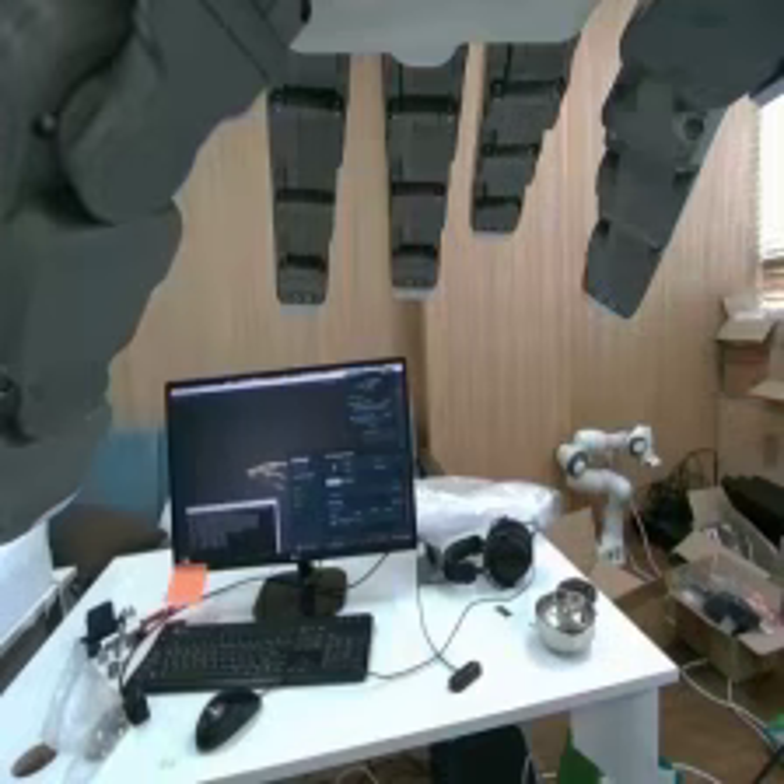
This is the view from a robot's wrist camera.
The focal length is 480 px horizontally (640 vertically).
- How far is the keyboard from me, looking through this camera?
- 91 centimetres
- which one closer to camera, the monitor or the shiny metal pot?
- The shiny metal pot
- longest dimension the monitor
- 53 centimetres
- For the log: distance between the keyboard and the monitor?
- 29 centimetres
